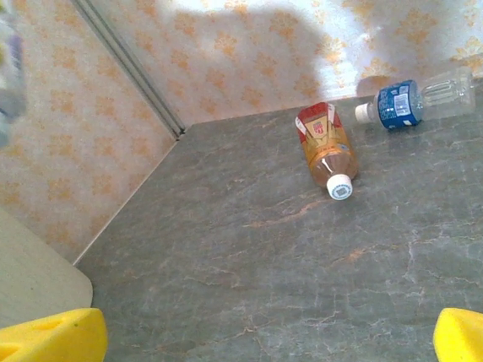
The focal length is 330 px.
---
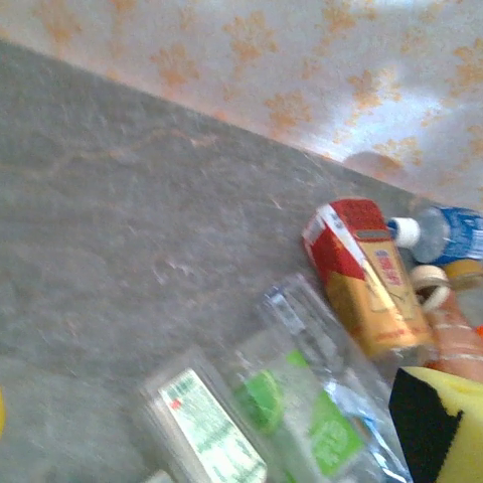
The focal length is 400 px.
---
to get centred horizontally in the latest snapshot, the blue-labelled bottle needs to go left.
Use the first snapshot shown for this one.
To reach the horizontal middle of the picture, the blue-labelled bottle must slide left.
